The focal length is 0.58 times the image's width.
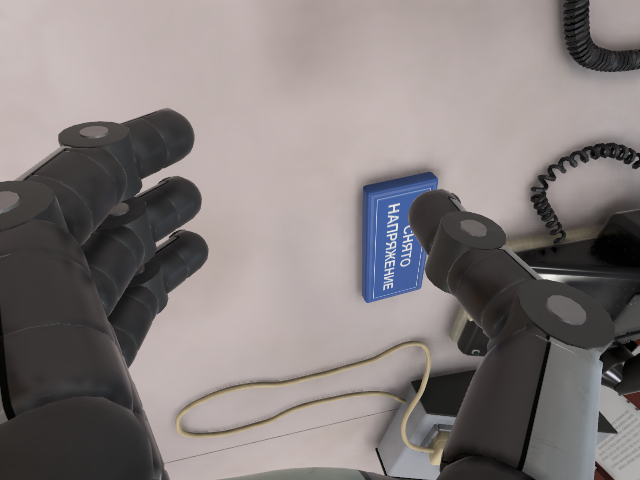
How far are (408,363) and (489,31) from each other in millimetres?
388

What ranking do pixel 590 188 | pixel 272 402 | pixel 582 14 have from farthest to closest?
pixel 272 402, pixel 590 188, pixel 582 14

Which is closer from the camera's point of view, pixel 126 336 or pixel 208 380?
pixel 126 336

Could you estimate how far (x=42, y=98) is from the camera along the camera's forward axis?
0.202 metres

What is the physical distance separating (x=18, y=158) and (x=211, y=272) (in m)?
0.145

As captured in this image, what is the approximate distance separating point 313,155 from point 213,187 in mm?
73

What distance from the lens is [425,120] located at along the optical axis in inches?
10.79

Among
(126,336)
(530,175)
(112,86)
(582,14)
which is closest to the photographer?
(126,336)

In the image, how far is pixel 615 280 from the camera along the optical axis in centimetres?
35.9

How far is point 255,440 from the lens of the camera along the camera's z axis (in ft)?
1.680

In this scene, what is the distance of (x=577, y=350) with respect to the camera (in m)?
0.080

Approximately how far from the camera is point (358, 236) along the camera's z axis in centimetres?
32.8

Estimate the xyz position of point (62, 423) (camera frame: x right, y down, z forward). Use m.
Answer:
(-0.027, 0.019, 0.039)

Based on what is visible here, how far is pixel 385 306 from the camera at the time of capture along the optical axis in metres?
0.402

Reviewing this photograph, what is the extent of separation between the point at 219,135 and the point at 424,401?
1.403ft

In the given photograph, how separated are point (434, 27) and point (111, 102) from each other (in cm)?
19.7

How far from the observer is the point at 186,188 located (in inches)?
4.88

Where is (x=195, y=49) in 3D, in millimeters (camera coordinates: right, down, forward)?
(-68, -105, 207)

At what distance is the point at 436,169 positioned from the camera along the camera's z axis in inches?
12.01

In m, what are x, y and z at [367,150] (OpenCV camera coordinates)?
(0.035, -0.066, 0.276)

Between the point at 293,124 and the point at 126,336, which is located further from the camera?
the point at 293,124

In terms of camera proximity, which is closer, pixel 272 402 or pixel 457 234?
pixel 457 234

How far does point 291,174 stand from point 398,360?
31.5cm
